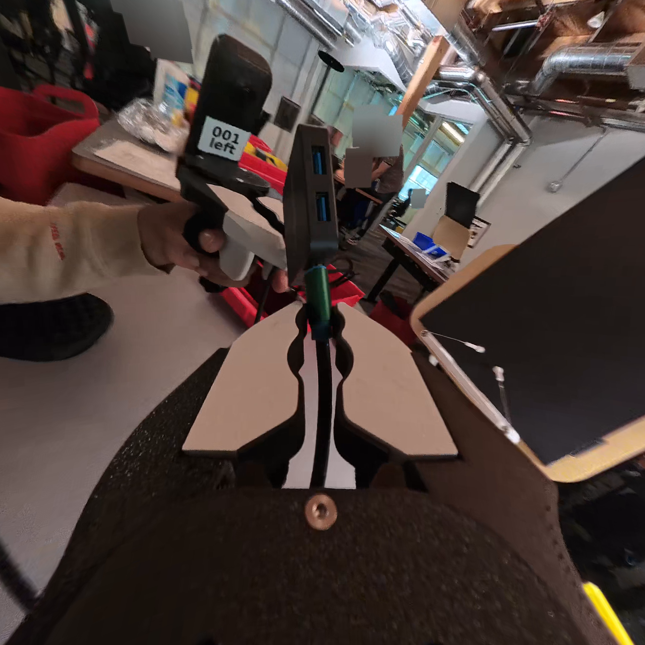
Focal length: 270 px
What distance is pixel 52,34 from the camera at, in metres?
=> 2.763 metres
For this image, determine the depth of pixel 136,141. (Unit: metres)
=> 0.872 metres
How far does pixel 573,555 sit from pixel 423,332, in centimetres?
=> 190.4 centimetres
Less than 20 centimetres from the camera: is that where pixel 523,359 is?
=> No
